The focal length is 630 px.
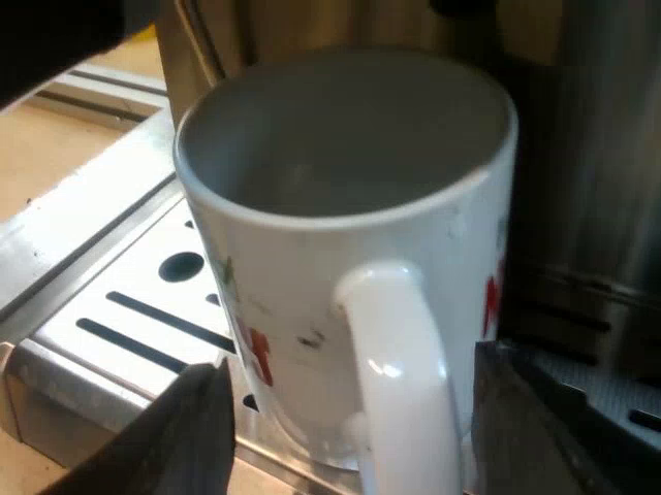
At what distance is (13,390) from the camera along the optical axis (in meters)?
0.240

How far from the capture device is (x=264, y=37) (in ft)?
0.781

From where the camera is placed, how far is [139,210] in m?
0.302

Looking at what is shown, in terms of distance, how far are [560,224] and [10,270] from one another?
0.232 m

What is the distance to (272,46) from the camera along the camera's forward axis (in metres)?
0.239

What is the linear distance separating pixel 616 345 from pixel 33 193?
35.6 centimetres

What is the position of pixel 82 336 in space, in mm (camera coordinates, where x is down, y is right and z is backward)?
(30, -98, -242)

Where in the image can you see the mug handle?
(397, 351)

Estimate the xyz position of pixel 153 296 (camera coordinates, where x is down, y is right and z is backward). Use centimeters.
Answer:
(1.5, -7.5, -25.4)

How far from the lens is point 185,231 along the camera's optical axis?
28.3cm

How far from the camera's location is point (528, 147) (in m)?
0.217

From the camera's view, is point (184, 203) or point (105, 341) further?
point (184, 203)

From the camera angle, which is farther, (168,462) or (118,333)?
(118,333)

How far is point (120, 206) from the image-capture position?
1.016 ft

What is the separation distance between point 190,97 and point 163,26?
0.103ft

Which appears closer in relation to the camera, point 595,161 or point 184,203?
point 595,161

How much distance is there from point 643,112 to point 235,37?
0.485ft

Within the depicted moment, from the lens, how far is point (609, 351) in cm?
22.1
